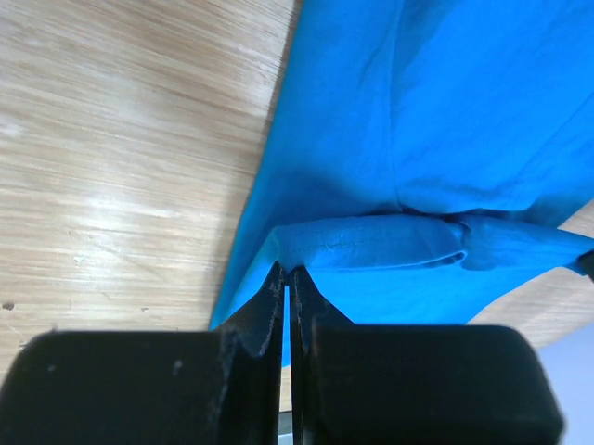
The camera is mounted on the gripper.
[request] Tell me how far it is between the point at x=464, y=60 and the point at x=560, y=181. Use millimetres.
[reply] 132 mm.
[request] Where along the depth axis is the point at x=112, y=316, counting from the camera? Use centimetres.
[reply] 22 cm.
